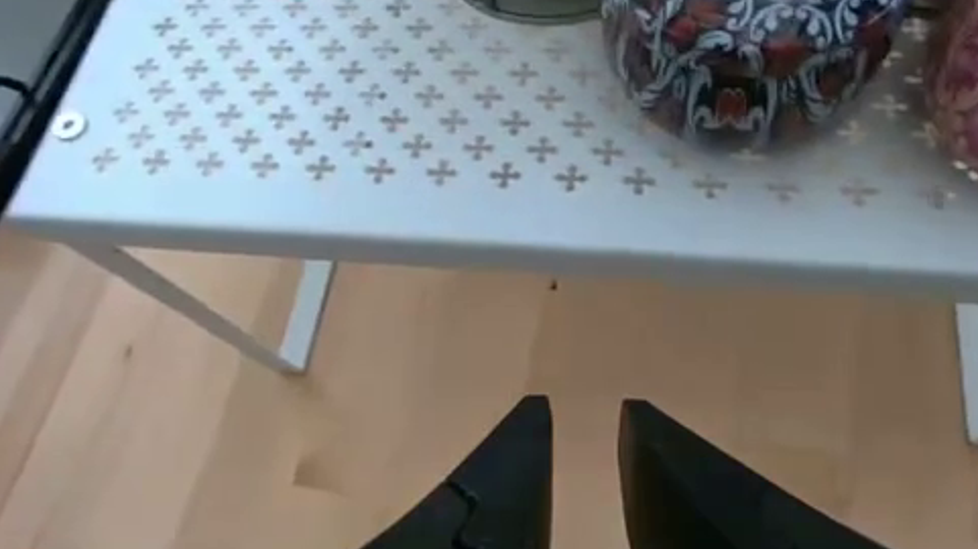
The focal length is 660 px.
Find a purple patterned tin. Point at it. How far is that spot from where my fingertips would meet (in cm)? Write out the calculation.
Where the fingertips would meet: at (592, 431), depth ≈ 10.9 cm
Purple patterned tin: at (747, 33), depth ≈ 11.8 cm
Forward = object depth - fingertip depth = 11.8 - 10.9 = 0.9 cm
Right of the fingertips ≈ 2.9 cm
Down from the fingertips ≈ -7.0 cm
Total distance = sqrt(forward^2 + right^2 + down^2) = sqrt(0.9^2 + 2.9^2 + (-7.0)^2) = 7.6 cm
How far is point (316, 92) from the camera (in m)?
0.179
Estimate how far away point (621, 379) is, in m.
0.297
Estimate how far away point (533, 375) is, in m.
0.303
